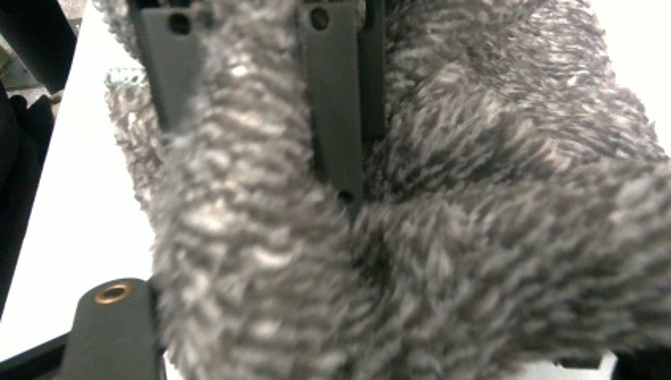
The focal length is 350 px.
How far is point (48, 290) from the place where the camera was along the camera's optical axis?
105 mm

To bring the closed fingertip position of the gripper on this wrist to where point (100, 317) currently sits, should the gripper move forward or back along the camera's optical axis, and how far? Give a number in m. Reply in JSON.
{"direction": "back", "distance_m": 0.066}

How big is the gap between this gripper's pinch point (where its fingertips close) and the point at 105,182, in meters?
0.092

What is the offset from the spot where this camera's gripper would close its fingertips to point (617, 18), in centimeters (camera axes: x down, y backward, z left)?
(-8.3, -4.0, -11.7)

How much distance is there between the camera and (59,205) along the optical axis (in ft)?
0.391

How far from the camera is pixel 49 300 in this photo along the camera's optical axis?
10.4 centimetres

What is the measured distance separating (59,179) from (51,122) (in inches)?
7.02

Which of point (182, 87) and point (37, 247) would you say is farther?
point (37, 247)

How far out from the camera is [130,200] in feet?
0.391

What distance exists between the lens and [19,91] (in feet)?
3.436

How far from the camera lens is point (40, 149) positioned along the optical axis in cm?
23.1

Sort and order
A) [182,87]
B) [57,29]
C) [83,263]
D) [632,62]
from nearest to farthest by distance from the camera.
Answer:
[182,87] < [83,263] < [632,62] < [57,29]

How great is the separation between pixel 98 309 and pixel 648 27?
0.214 metres

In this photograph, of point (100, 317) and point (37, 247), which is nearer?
point (100, 317)

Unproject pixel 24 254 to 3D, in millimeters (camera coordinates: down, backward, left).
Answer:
(21, -111, 101)

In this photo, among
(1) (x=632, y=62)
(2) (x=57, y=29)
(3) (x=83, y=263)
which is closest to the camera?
(3) (x=83, y=263)

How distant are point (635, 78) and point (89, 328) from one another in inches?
7.38

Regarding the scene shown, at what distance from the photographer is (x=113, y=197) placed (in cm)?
12.0

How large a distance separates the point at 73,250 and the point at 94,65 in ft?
0.286

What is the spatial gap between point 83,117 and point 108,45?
4.3 centimetres

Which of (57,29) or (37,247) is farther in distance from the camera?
(57,29)

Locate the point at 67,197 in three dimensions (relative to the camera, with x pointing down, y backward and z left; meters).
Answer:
(0.003, -0.120, 0.094)

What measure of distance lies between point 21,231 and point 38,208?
96mm

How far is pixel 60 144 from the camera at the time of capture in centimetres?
13.1

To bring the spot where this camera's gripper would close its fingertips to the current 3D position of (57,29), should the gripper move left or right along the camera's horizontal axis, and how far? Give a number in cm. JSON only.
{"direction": "left", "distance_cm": 31.0}

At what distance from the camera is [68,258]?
0.110m

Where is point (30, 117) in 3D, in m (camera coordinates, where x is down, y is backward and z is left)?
(-0.051, -0.245, 0.218)
